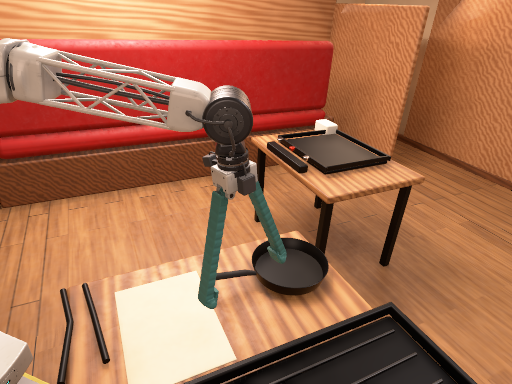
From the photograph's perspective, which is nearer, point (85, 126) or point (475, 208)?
point (85, 126)

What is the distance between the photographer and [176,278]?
1.117 meters

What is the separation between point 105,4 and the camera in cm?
317.7

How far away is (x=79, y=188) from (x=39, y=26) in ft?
4.928

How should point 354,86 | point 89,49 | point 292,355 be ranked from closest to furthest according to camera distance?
point 292,355, point 89,49, point 354,86

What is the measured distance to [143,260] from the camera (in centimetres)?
229.7

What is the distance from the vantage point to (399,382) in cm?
81.3

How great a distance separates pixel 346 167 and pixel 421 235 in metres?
1.159

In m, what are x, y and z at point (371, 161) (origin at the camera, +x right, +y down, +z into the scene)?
(0.697, -0.184, 2.063)

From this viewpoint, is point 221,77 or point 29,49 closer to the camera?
point 29,49

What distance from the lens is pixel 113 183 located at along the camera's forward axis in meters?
3.055

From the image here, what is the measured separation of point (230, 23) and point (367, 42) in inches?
59.92

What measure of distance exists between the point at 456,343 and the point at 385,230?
1041 mm

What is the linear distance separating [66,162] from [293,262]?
2.374 m

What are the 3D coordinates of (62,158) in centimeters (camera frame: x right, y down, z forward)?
(-157.5, -27.3, 278.4)

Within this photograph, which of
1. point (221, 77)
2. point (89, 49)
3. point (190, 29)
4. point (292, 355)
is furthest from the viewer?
point (190, 29)

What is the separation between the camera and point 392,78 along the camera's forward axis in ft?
11.656

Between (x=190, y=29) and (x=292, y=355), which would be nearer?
(x=292, y=355)

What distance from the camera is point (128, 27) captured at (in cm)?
333.8

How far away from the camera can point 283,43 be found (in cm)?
323.7

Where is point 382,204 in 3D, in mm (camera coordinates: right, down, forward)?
(1149, 114, 3107)

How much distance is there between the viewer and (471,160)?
3.811 meters

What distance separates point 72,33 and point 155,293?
3.094 m
